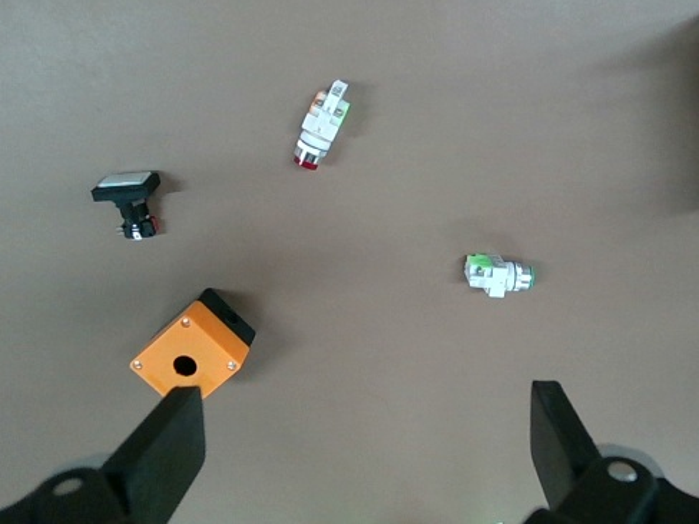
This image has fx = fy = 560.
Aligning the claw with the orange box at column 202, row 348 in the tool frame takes 0.17m left and 0.11m down.
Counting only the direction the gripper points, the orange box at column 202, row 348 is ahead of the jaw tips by 0.33m.
